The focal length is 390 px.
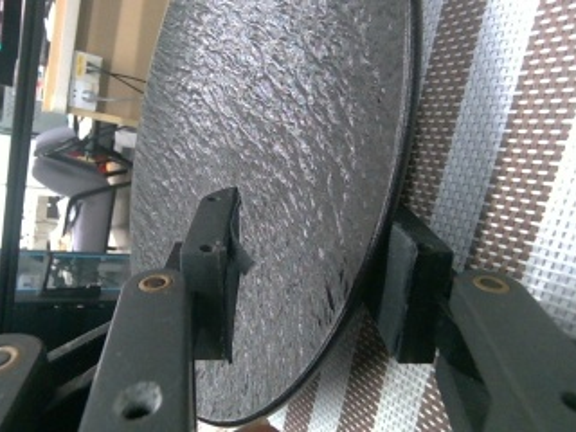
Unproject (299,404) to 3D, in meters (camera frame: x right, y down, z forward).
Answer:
(0.004, 0.062, 0.129)

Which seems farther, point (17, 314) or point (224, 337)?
point (17, 314)

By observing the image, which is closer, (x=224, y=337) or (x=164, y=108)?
(x=224, y=337)

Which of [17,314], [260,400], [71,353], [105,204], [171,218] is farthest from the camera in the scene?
[105,204]

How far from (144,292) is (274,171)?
0.232 feet

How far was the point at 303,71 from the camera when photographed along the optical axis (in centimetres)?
11.5

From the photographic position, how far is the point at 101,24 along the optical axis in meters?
1.20

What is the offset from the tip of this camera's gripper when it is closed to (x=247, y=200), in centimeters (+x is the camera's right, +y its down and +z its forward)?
(-1.6, -0.8, 3.6)

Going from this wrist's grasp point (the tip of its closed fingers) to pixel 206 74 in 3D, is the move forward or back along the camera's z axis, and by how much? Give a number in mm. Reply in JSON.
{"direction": "forward", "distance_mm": 76}

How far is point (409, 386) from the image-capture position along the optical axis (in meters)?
0.10

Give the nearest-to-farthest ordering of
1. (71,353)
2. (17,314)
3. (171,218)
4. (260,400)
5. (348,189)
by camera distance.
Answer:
(71,353), (348,189), (260,400), (171,218), (17,314)

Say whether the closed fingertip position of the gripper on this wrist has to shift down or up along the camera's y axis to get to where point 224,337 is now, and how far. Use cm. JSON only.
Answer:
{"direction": "down", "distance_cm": 2.2}

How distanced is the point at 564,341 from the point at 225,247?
0.06 m

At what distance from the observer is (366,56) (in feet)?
0.27

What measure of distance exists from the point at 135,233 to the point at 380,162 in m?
0.19

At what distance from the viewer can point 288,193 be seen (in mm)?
115

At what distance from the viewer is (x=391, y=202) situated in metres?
0.07

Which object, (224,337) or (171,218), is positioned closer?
(224,337)

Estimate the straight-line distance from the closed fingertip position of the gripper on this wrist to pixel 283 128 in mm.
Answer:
33

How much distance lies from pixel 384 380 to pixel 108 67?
4.531 feet

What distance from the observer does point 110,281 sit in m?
1.41

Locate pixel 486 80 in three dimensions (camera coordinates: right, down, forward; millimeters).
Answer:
(43, -29, 87)

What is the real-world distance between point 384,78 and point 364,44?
0.01m

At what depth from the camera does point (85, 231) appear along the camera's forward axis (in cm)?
277.5

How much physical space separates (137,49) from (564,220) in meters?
1.40

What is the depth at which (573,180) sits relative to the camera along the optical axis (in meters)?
0.07

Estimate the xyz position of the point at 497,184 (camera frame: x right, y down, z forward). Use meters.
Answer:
(0.043, -0.007, 0.084)
